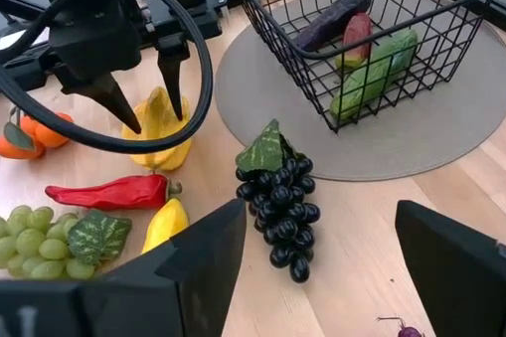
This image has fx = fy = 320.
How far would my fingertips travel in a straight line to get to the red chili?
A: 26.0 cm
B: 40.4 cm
A: 26.0 cm
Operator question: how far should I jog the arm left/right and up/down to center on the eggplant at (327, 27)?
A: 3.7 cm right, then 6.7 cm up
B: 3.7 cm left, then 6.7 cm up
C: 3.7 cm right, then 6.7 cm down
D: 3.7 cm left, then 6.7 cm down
A: 3.7 cm right, then 6.7 cm up
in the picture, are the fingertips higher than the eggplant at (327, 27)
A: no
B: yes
A: no
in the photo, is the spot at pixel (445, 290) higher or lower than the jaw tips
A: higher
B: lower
B: lower
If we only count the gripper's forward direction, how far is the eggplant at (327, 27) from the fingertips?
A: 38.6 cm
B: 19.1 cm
A: 38.6 cm
